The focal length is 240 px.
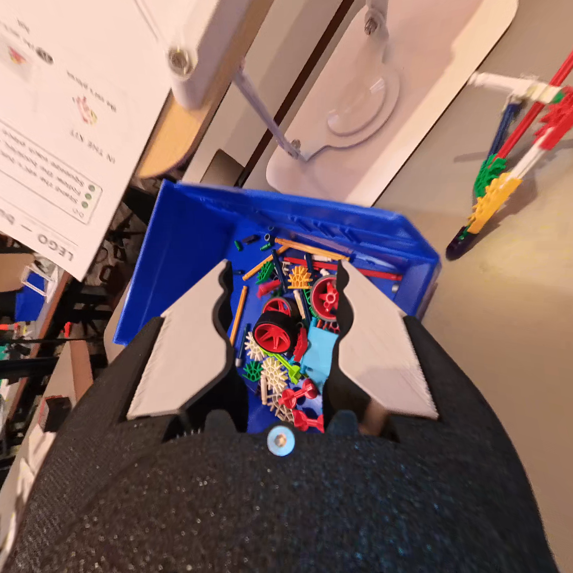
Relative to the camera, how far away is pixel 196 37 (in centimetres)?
11.3

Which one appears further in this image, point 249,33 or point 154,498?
point 249,33

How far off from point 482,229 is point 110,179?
0.264m

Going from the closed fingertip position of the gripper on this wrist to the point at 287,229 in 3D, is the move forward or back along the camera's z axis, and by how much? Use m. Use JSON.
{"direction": "forward", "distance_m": 0.099}

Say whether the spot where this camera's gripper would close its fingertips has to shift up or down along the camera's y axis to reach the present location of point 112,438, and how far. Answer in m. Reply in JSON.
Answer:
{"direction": "down", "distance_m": 0.050}

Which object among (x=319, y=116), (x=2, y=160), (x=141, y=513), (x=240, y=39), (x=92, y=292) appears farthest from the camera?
(x=92, y=292)

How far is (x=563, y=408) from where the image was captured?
0.145 meters

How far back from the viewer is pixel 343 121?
25.7 centimetres

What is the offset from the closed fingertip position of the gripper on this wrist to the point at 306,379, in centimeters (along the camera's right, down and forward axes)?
(2.0, 10.5, 8.0)

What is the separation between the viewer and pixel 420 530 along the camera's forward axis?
0.040 meters

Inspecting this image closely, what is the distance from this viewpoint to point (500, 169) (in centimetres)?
16.5

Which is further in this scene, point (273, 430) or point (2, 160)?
point (2, 160)

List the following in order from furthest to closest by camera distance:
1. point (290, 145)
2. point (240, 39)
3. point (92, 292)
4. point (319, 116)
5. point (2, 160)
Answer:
point (92, 292), point (319, 116), point (290, 145), point (2, 160), point (240, 39)

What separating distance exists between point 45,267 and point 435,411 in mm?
2333

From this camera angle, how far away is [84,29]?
129 mm

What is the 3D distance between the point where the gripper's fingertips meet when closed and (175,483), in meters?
0.121

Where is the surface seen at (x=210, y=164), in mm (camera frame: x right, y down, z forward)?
(-132, -213, 419)

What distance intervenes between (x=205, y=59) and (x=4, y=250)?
1.947 metres

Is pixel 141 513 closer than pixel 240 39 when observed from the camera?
Yes

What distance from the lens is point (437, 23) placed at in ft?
0.722

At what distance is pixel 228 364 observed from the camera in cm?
7.2

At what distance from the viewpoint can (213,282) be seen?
110mm

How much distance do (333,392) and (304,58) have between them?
41.7 cm

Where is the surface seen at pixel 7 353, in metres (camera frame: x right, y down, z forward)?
(-2.353, 0.563, 2.030)

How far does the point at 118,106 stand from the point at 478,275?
0.263 metres

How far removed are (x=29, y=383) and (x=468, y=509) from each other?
2.858 metres

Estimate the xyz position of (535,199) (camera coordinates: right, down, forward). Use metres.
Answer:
(0.173, -0.060, 0.167)
